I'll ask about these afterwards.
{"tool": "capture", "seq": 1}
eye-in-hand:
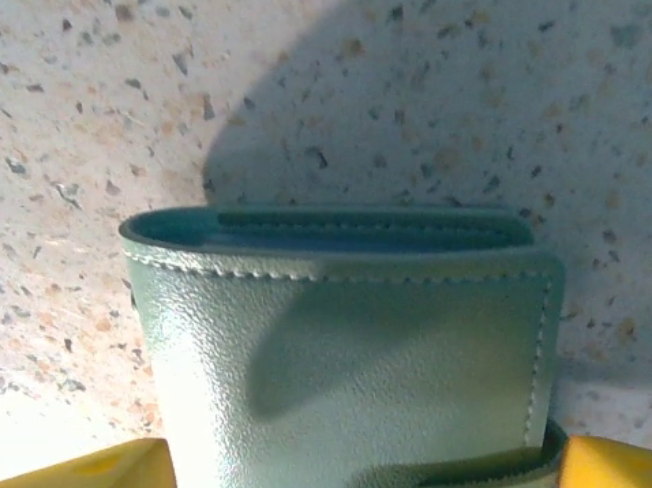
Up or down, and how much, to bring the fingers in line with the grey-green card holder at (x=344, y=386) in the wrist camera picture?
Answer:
up 1.6 centimeters
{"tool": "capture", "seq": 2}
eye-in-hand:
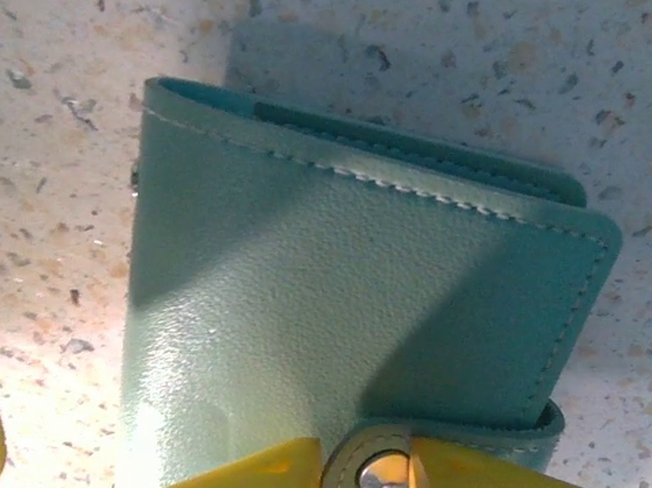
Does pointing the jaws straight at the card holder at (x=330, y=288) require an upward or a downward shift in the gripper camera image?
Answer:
up
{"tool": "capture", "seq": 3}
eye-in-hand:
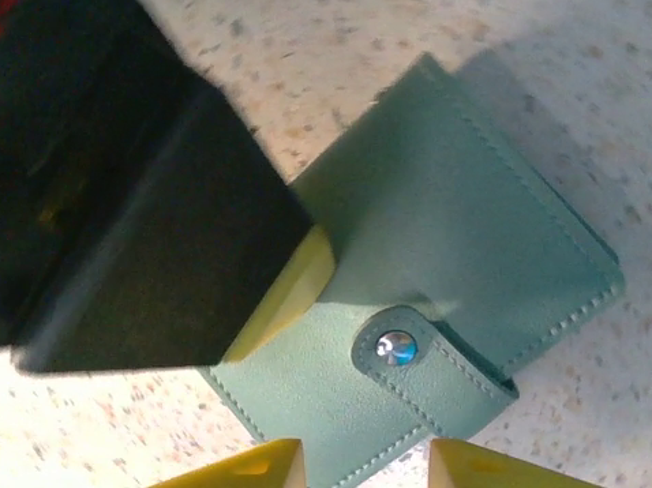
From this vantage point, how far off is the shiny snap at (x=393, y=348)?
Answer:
13.4 centimeters
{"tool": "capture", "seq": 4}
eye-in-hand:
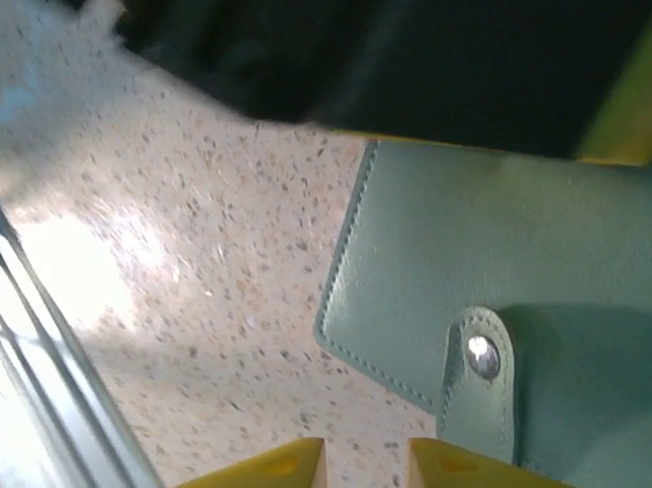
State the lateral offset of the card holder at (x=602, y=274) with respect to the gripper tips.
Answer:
right 5.5 centimeters
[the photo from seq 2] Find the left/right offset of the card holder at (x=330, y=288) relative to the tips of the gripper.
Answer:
left 0.6 centimeters
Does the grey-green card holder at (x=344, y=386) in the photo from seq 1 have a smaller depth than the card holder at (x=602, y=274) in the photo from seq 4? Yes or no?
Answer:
yes
